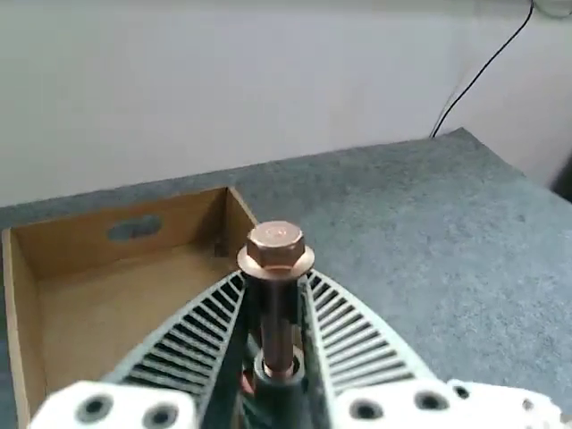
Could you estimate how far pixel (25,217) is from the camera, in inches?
15.8
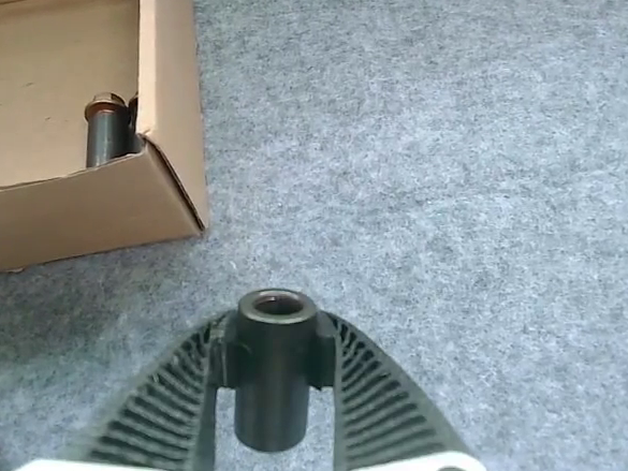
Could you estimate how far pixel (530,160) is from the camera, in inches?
8.5
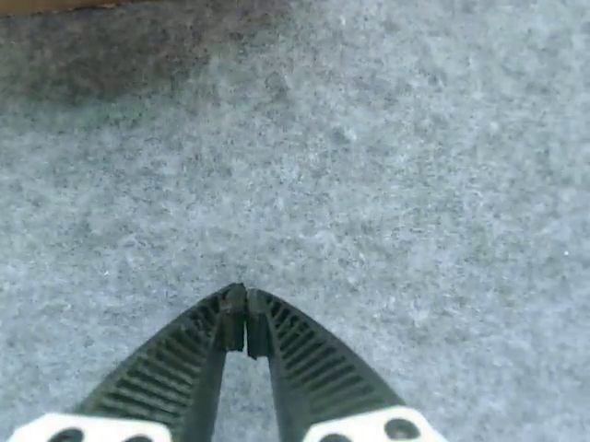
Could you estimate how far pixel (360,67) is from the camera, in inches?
6.3
